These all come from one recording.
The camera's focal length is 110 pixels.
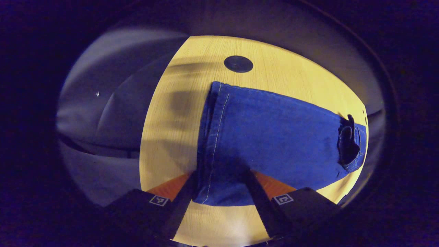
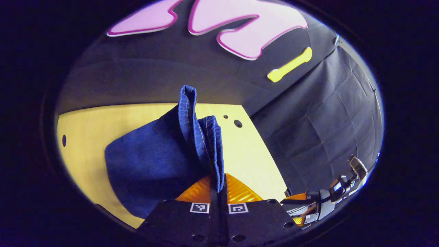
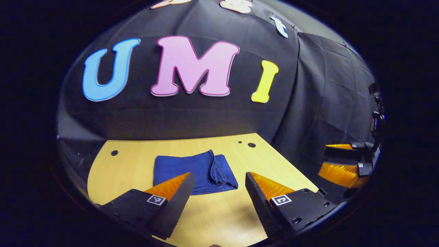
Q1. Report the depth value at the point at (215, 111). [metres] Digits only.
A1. 0.541

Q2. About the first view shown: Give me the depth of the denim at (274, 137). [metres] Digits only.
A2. 0.138

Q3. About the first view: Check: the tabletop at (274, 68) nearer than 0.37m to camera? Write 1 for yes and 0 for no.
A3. 1

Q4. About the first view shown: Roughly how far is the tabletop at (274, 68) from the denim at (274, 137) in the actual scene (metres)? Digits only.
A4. 0.151

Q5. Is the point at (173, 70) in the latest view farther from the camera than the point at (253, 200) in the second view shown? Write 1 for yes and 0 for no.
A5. 1

